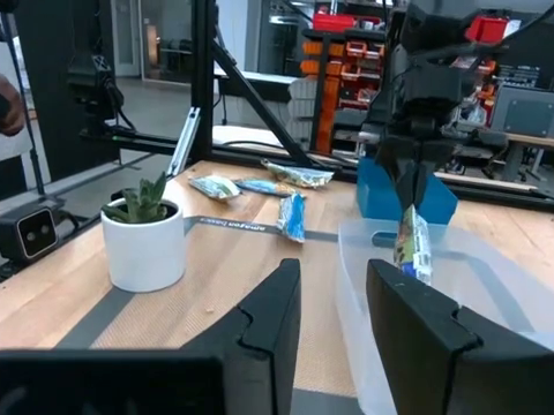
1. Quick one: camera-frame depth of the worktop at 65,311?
13.1in
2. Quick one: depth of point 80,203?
100.7in
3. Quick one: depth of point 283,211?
21.1in
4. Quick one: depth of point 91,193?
107.8in
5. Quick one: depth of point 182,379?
1.4in
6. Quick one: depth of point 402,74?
14.8in
